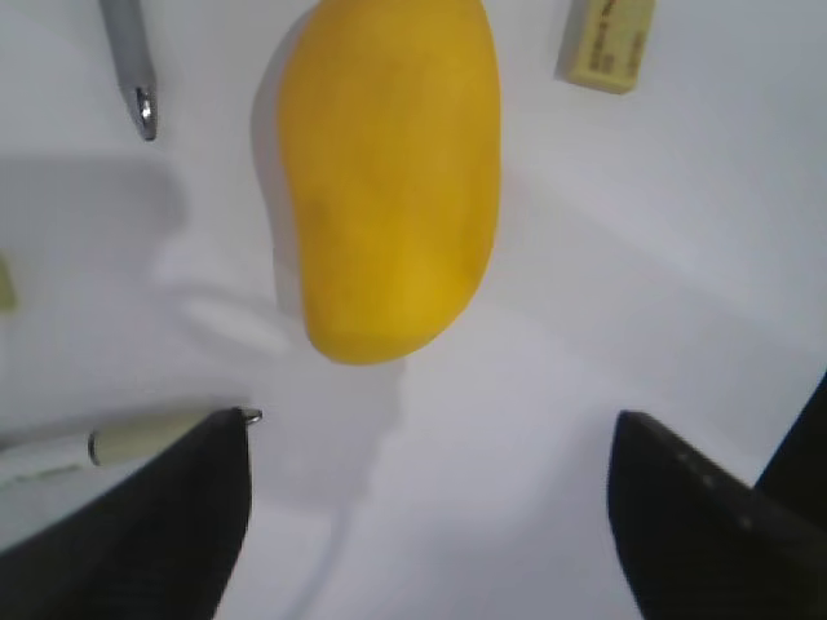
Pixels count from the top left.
Compared with the fingertips, the mango at column 389, row 103 sits off to the side by 0.010 metres to the left.
The yellow eraser at column 615, row 31 sits 0.160 metres from the gripper's fingertips.
Straight-line range from the fingertips to the pen at column 133, row 52: 0.166 metres.
In the wrist camera image, pointing straight at the mango at column 389, row 103 requires the gripper to move up.
The mango at column 389, row 103 lies ahead of the gripper tips, along the gripper axis, by 0.074 metres.
